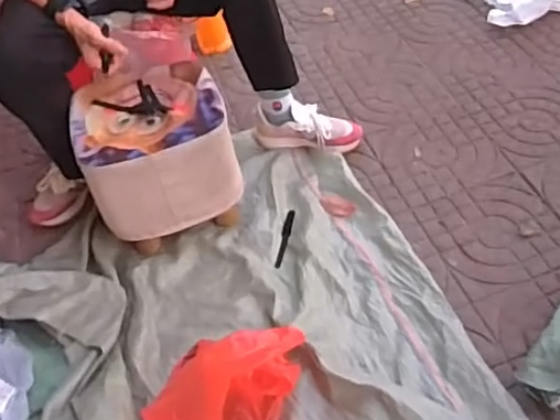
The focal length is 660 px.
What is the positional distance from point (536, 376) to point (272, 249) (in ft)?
1.661

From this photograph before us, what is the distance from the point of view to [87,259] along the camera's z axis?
48.42 inches

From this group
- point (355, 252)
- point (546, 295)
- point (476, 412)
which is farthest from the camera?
point (355, 252)

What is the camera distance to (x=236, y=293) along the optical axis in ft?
3.861

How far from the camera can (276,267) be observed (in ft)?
3.894

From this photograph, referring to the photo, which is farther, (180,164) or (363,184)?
(363,184)

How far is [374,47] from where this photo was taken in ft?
5.231

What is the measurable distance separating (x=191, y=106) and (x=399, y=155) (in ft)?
1.451

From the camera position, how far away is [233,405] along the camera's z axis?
0.994 meters

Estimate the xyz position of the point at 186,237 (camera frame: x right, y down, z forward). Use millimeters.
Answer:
(-168, 49, 1268)

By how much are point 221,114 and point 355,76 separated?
514mm

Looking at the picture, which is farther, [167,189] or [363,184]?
[363,184]

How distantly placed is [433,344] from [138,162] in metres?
0.548

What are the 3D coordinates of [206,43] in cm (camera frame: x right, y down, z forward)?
(-17.8, -41.5, 166.0)

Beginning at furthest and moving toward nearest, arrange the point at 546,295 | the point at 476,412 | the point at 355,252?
the point at 355,252 > the point at 546,295 > the point at 476,412

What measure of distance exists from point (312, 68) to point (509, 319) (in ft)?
2.546

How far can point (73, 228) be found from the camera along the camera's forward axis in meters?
1.306

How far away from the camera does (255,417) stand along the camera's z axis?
3.242 ft

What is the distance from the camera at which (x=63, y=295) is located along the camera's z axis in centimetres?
115.4

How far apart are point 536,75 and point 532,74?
1.2 centimetres

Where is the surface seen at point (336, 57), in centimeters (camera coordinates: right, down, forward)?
(14.0, -37.0, 158.6)

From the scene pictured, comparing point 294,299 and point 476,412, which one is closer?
point 476,412

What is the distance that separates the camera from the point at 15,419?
1.024 meters
